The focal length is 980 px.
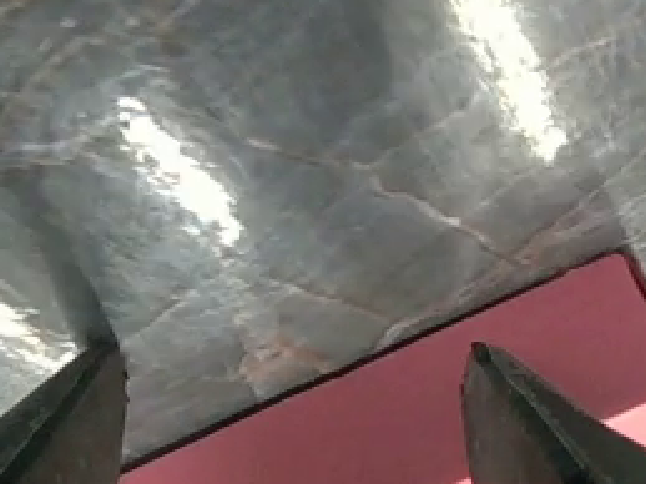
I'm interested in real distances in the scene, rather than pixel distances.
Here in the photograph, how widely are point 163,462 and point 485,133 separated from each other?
86 millimetres

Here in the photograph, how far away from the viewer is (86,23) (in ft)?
0.330

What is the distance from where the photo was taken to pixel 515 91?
0.123 metres

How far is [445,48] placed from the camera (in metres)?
0.115

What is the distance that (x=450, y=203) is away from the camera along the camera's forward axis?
0.453 ft

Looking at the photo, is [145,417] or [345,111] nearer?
[345,111]

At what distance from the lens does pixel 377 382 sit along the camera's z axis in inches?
6.43

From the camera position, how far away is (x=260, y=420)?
0.169 metres

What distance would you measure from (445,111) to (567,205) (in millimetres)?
32

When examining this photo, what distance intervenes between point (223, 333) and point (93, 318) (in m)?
0.021

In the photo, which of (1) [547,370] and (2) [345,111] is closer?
(2) [345,111]

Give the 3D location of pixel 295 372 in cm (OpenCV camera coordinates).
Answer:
(-0.5, 2.2, 16.4)

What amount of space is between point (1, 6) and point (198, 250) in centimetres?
4.7

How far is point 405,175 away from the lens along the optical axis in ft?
0.431

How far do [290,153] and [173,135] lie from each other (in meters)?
0.015

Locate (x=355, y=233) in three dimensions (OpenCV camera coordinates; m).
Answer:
(0.004, -0.001, 0.138)

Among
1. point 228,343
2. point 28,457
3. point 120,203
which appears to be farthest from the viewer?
point 228,343

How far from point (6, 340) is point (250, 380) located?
0.042 m

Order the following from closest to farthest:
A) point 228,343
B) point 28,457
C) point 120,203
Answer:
1. point 28,457
2. point 120,203
3. point 228,343

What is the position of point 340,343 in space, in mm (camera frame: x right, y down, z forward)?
(3, 17, 160)

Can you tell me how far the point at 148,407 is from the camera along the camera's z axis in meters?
0.162

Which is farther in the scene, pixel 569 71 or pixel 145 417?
pixel 145 417

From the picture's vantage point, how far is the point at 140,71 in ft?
0.350
